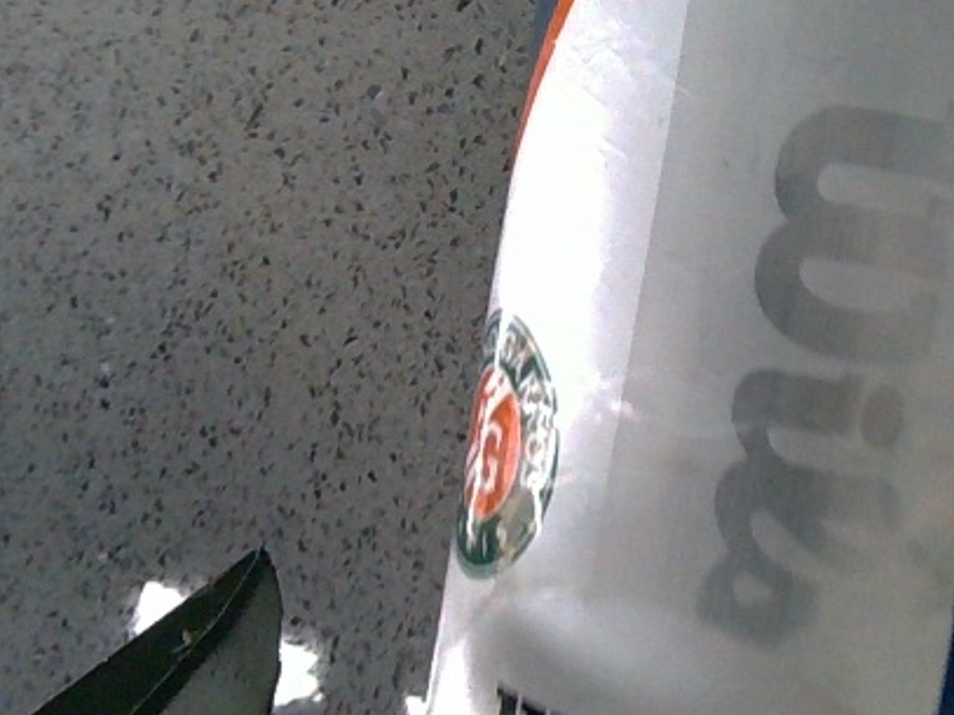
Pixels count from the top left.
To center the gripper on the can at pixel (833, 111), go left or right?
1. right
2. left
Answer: 1
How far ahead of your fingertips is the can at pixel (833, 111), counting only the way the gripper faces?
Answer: 0.2 in
